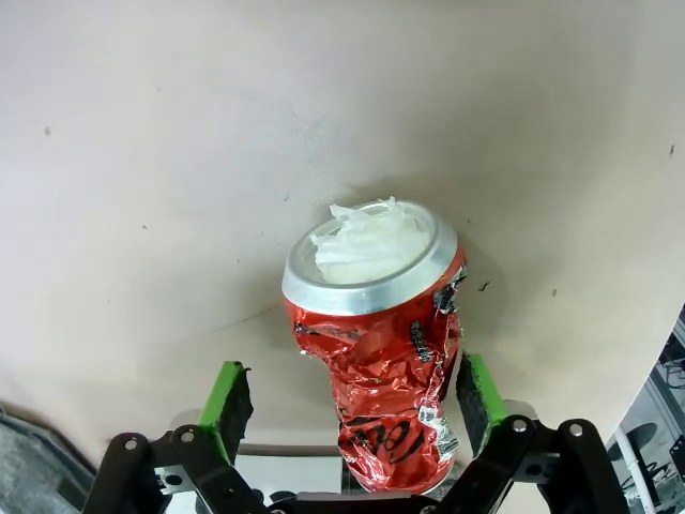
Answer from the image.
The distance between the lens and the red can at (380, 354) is 11.8 centimetres.
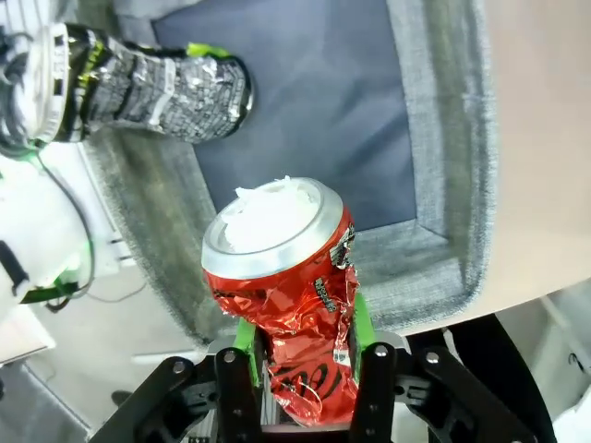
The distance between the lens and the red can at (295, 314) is 11.7 centimetres.
